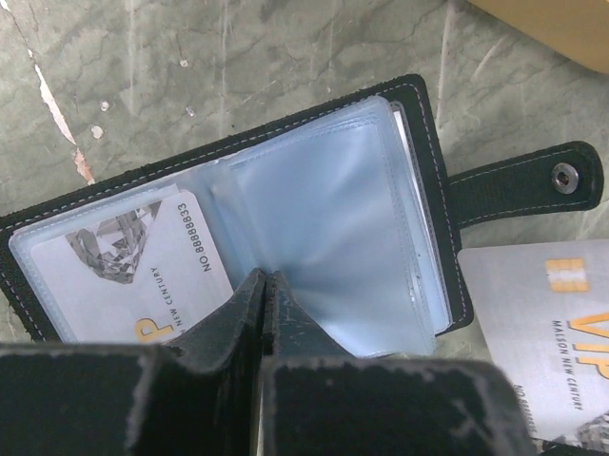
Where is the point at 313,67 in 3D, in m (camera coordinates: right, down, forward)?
(0.003, -0.054, 0.139)

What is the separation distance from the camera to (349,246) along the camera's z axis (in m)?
0.145

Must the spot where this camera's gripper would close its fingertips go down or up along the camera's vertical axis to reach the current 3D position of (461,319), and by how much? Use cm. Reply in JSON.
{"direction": "down", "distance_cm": 2.0}

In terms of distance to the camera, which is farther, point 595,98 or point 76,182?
point 595,98

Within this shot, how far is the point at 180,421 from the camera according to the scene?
1.57 inches

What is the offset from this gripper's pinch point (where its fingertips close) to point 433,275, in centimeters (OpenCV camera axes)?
(6.3, 0.0, 1.2)

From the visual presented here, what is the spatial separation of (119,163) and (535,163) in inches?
5.32

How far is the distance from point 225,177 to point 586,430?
0.145 m

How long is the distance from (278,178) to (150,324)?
0.066m

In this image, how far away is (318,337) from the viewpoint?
0.286 feet

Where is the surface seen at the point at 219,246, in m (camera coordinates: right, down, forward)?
(-0.029, 0.006, 0.138)

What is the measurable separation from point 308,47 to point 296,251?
0.069 meters

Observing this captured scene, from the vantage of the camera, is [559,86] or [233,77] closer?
[233,77]

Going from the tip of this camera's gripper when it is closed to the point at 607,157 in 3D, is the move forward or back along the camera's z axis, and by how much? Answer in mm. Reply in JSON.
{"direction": "forward", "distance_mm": 22}

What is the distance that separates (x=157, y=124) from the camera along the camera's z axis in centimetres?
13.3

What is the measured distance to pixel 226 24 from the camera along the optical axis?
0.130m

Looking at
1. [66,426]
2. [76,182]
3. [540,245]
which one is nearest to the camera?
[66,426]

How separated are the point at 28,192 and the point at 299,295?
0.322ft

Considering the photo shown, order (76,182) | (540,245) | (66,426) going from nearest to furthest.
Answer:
1. (66,426)
2. (540,245)
3. (76,182)

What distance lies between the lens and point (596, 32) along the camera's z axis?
119 millimetres

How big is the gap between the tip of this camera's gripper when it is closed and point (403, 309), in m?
0.053

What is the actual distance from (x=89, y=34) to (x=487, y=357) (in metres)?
0.199

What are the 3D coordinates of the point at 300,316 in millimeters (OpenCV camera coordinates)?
(-1, 22, 100)

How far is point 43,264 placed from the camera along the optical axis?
0.410ft

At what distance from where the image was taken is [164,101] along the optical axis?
13.2 cm

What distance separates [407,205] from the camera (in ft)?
0.481
